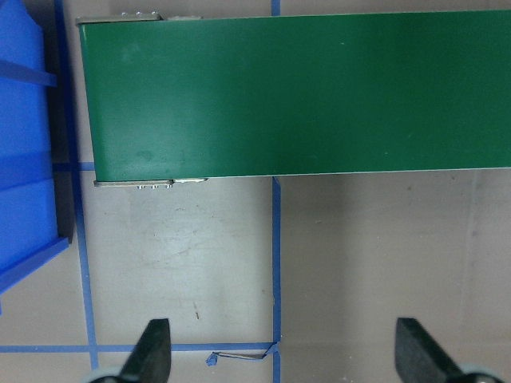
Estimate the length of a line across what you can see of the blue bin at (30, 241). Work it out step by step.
Actual span ~ 25.9 cm
Edge pixels: (34, 22), (34, 270)
Apparent span = 270 - 22 = 248 px
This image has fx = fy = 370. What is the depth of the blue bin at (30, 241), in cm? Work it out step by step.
Depth = focal length * actual span / apparent span = 370 * 25.9 / 248 = 38.6 cm
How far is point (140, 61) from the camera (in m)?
0.353
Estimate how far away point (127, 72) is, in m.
0.354
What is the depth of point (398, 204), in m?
0.452
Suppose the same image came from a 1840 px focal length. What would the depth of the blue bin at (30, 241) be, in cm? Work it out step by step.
Depth = focal length * actual span / apparent span = 1840 * 25.9 / 248 = 192.2 cm
